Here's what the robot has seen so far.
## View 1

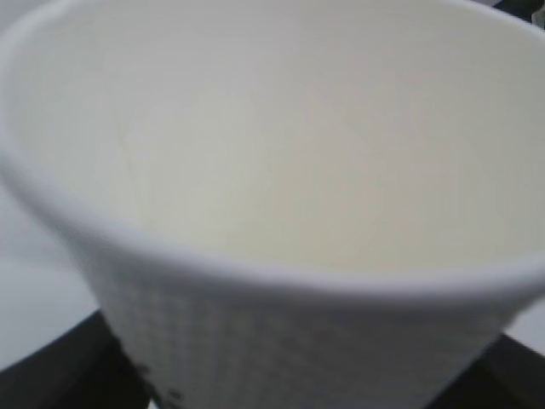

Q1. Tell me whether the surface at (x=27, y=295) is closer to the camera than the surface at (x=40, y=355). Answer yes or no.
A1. no

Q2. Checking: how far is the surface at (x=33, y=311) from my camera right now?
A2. The surface at (x=33, y=311) sits about 0.281 m away.

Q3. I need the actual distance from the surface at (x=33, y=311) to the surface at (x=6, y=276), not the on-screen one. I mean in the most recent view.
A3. They're about 0.045 m apart.

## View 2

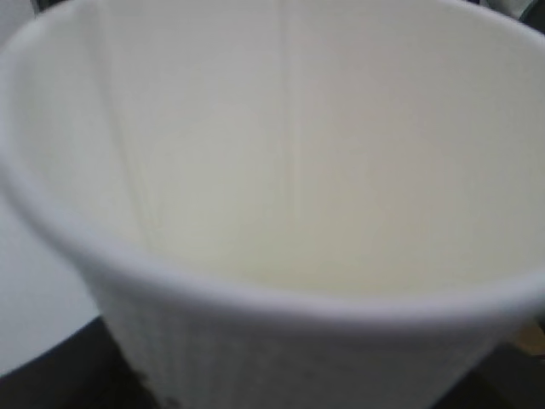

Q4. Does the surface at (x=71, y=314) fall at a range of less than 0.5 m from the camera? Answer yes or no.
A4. yes

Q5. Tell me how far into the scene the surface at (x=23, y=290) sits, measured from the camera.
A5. I'd say 0.312 m.

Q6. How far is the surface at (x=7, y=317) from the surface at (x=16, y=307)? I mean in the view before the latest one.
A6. They're about 0.009 m apart.

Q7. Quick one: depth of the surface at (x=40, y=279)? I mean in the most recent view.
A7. 0.321 m from the camera.

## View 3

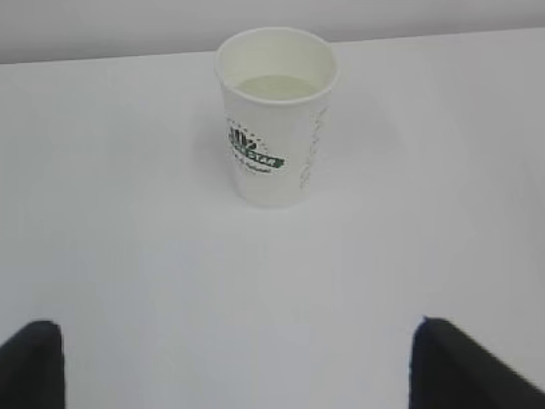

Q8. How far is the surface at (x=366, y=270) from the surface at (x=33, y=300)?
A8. Around 0.230 m, point to point.

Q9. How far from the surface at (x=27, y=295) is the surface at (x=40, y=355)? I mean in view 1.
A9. They're about 0.257 m apart.

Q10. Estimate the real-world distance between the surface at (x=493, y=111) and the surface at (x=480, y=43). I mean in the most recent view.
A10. Just about 0.107 m.

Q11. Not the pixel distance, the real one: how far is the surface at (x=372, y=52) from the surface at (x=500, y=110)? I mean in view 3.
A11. 0.134 m or so.

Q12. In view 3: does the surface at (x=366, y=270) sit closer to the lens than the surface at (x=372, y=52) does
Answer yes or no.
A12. yes

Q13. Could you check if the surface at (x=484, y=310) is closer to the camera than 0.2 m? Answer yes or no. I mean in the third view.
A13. no

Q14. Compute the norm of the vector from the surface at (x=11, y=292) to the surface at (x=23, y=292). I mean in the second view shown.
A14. 0.008 m or so.

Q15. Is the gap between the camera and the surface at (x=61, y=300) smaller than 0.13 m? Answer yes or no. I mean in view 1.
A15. no

